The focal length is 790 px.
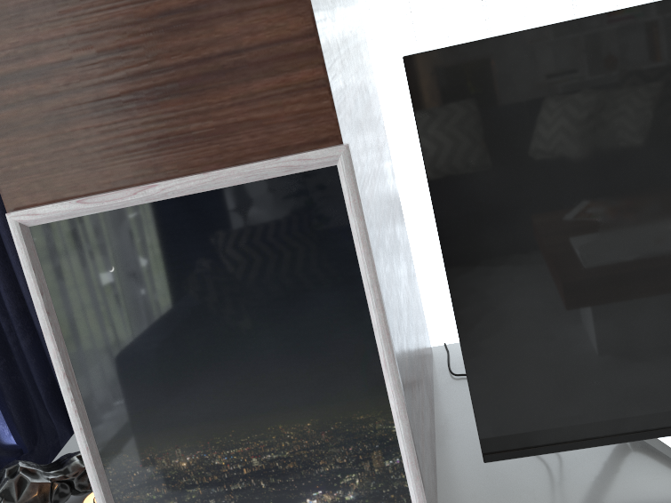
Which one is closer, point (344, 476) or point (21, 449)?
point (344, 476)

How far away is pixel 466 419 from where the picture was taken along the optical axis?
5.46 feet

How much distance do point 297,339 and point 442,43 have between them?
1.58 metres

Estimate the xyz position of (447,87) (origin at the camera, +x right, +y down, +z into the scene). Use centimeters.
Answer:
(17, -25, 116)

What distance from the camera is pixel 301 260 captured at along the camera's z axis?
43.4 inches

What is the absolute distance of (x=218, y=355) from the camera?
116cm

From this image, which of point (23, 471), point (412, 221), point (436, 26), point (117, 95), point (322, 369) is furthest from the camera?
point (412, 221)

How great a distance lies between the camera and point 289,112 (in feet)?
3.44

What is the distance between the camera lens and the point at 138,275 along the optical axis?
44.7 inches

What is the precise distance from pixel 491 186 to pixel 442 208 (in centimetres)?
8

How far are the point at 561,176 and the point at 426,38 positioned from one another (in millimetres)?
1381

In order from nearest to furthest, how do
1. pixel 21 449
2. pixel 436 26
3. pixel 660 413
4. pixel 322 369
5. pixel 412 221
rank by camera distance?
pixel 322 369, pixel 660 413, pixel 436 26, pixel 412 221, pixel 21 449

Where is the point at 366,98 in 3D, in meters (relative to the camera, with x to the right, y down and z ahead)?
(0.06, -0.30, 1.51)

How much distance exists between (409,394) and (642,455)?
1.53 feet

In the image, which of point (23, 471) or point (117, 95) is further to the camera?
point (23, 471)

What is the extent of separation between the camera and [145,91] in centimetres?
106

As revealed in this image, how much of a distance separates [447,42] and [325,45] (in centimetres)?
146

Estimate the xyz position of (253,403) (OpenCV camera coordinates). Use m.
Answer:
(-0.12, 0.22, 1.17)

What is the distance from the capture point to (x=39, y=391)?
2.83 m

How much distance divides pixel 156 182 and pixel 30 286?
248 mm

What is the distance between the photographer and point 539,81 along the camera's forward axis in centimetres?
115

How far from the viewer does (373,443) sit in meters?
1.17

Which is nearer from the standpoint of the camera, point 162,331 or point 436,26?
point 162,331
